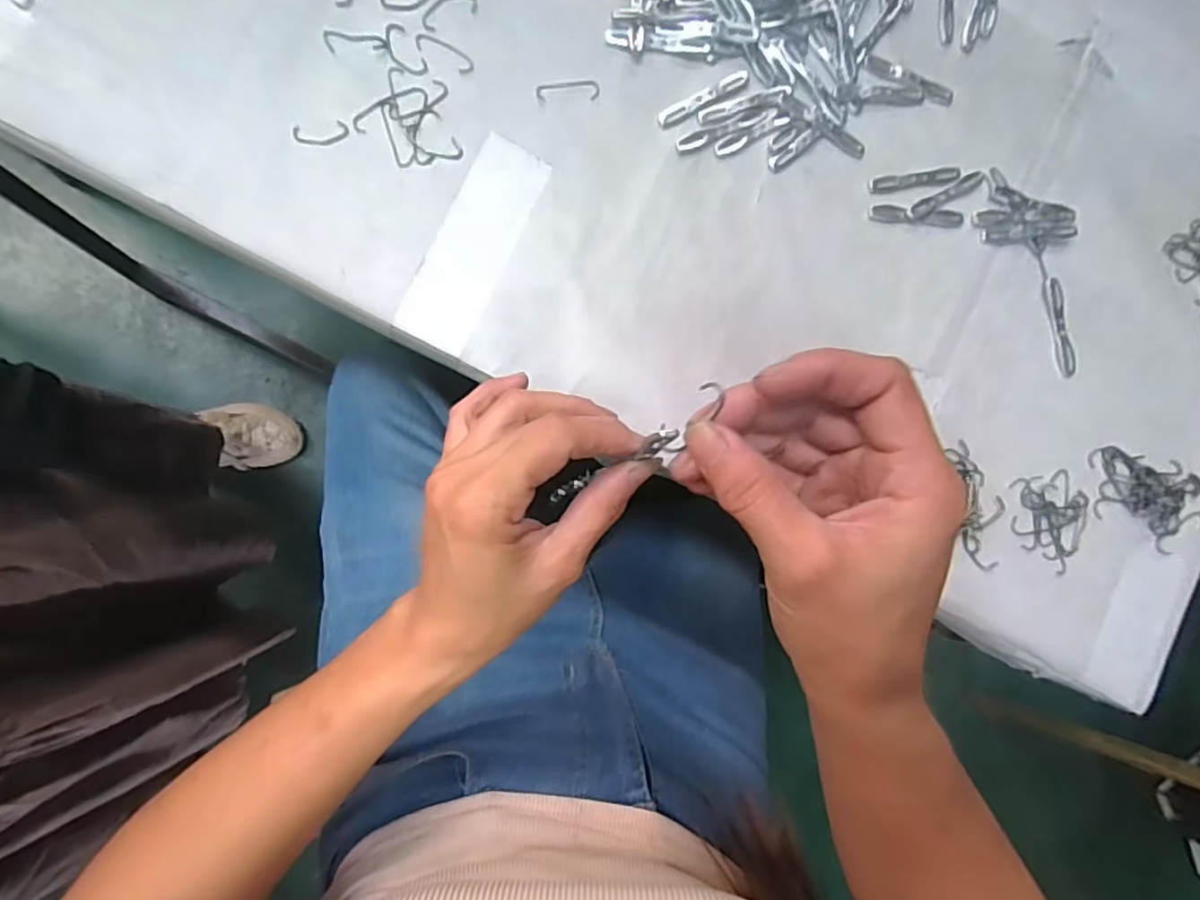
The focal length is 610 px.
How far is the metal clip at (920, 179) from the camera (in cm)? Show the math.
Edges: (867, 187), (961, 173)
True span: about 6.5 cm
Apparent span = sqrt((961 - 867)^2 + (187 - 173)^2) = 95 px
Depth = focal length * true span / apparent span = 610 * 6.5 / 95 = 41.7 cm
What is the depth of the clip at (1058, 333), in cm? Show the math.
Edges: (1049, 276), (1068, 378)
True span: about 7.4 cm
Apparent span = sqrt((1068 - 1049)^2 + (378 - 276)^2) = 104 px
Depth = focal length * true span / apparent span = 610 * 7.4 / 104 = 43.4 cm
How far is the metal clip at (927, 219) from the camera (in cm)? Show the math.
Edges: (868, 212), (964, 219)
True span: about 6.6 cm
Apparent span = sqrt((964 - 868)^2 + (219 - 212)^2) = 96 px
Depth = focal length * true span / apparent span = 610 * 6.6 / 96 = 41.9 cm
